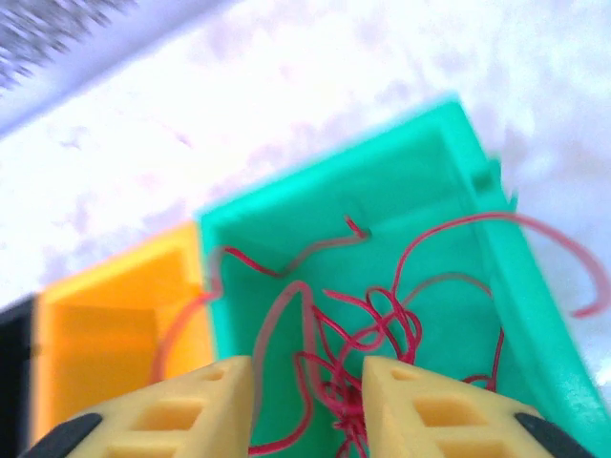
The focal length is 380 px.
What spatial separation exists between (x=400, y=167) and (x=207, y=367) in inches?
4.23

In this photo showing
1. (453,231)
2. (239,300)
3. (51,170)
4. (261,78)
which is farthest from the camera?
(51,170)

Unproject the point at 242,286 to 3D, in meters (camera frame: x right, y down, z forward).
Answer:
(-0.028, 0.024, 0.168)

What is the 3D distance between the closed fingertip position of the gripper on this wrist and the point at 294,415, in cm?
8.5

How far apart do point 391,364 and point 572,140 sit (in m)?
0.165

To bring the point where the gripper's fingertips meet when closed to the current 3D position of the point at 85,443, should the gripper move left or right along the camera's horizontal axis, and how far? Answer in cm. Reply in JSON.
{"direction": "left", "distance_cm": 3.4}

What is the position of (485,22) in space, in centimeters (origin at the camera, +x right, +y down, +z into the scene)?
(10.4, -12.2, 21.4)

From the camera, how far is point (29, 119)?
0.440 metres

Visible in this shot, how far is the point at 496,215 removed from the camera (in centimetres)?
11.7

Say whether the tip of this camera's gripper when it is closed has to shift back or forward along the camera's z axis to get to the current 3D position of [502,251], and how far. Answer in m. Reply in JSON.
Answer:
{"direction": "forward", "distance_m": 0.021}

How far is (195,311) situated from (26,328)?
0.316 feet

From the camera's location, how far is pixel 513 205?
0.380 feet

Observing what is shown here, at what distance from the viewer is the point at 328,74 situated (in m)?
0.256

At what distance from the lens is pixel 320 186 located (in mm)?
153

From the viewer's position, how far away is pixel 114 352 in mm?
233

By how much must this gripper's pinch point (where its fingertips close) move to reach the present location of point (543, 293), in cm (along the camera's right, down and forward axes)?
(6.8, -1.8, 1.4)

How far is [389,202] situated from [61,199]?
34.1 centimetres

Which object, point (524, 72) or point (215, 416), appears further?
point (524, 72)

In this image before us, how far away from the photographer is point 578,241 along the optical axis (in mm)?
171

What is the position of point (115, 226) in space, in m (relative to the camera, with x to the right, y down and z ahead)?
(-0.164, -0.006, 0.322)

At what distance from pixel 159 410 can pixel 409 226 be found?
16.2 centimetres

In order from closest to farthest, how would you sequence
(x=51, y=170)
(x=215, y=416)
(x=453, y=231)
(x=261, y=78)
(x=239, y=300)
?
(x=215, y=416) → (x=239, y=300) → (x=453, y=231) → (x=261, y=78) → (x=51, y=170)

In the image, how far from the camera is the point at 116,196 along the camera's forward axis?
1.089ft

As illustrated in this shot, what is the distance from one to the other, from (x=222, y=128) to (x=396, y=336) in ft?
0.656

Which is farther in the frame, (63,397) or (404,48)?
(404,48)

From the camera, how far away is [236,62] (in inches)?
11.83

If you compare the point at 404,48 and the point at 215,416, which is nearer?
the point at 215,416
